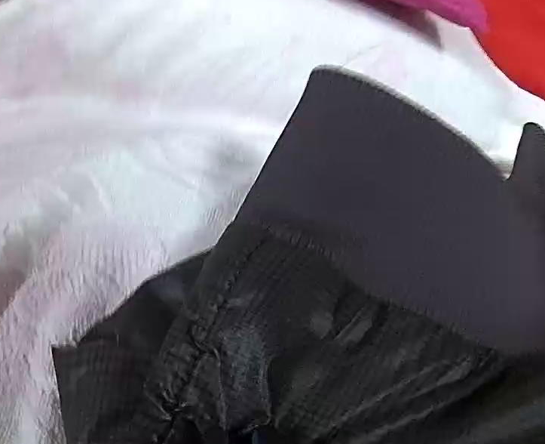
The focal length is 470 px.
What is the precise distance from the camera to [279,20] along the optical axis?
299 mm

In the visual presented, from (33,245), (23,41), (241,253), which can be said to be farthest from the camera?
(23,41)

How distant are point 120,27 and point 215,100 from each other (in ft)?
0.289

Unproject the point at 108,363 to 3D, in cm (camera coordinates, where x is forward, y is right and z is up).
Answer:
(12.3, -4.7, -4.0)

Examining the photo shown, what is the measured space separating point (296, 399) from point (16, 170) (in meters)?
0.198

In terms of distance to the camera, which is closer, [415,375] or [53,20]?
[415,375]

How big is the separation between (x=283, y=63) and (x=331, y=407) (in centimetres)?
24.1

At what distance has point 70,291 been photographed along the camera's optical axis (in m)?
0.165

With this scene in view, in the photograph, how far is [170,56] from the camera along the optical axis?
298 millimetres

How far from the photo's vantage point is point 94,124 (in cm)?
27.1

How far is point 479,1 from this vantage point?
0.271m

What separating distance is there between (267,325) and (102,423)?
0.176ft

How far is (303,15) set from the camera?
0.301m

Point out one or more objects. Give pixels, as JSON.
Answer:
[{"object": "large black jacket", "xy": [495, 423]}]

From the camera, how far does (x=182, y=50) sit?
0.977 ft

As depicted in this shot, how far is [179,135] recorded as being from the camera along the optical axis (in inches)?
10.64

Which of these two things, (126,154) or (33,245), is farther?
(126,154)

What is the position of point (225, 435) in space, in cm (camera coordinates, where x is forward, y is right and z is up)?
(10.4, -1.1, -5.2)
